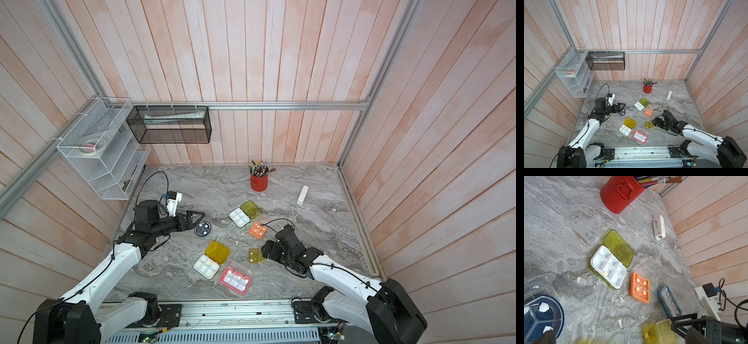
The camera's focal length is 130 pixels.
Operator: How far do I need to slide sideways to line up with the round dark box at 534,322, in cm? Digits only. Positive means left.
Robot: 12.1
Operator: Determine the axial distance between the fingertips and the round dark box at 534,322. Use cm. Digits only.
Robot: 6.9
